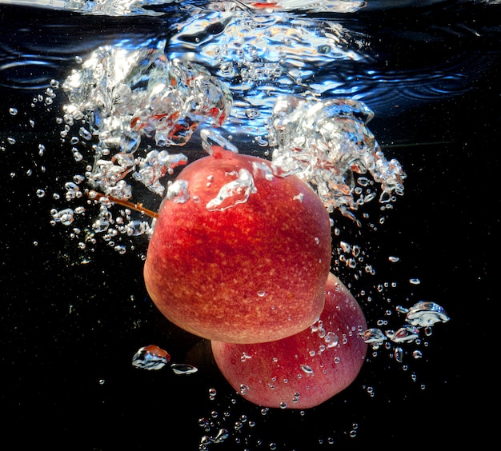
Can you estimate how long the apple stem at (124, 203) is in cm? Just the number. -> 3.1
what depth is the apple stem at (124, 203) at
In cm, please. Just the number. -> 26.1
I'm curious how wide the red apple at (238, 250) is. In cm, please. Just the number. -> 7.6
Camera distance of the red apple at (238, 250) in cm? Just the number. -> 23.7
